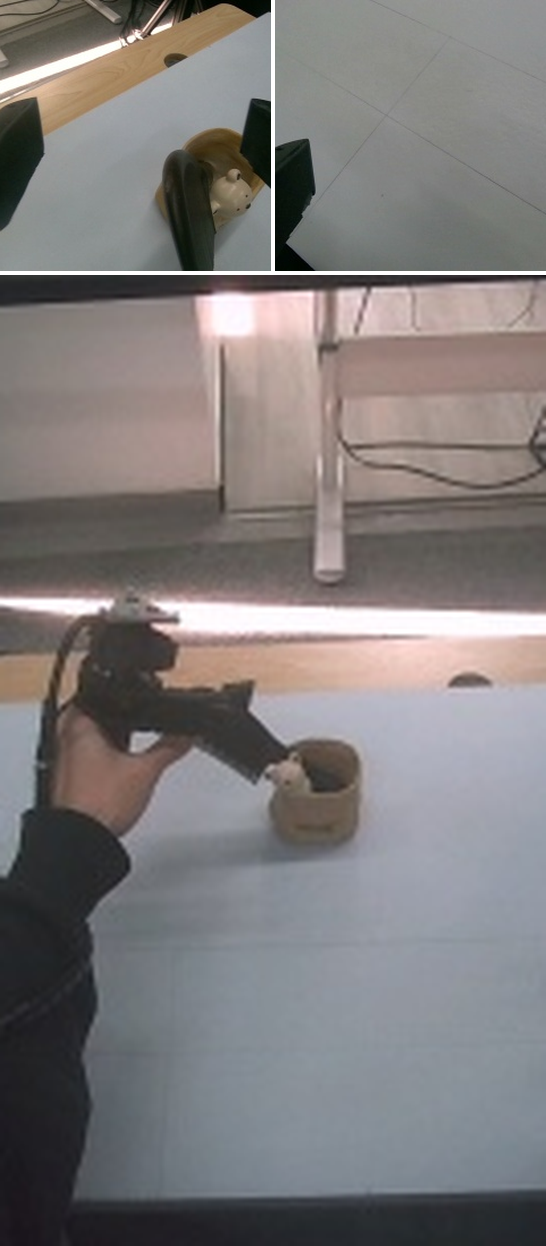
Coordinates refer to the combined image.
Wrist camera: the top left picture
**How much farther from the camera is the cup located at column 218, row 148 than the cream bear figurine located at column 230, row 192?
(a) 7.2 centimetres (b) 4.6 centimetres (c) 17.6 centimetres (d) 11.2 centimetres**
a

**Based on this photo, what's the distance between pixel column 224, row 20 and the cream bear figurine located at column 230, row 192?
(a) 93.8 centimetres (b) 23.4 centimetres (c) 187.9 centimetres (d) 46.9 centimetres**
d

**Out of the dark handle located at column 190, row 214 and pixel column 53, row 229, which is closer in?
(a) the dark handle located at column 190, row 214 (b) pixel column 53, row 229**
a

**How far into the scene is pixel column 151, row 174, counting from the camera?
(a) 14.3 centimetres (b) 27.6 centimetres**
b

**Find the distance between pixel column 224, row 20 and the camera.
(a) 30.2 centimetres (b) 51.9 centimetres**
b

